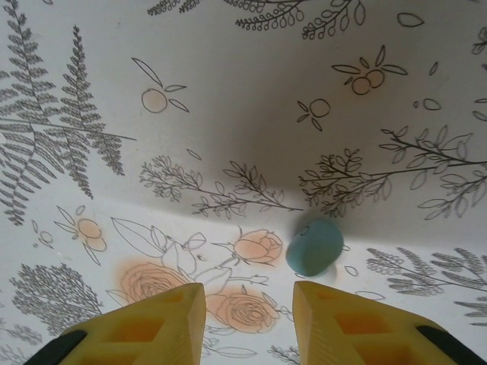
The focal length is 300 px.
Operator: Does the tiny glossy teal earbud seen at (316,246) appear on the right-hand side relative to the gripper?
Robot: yes
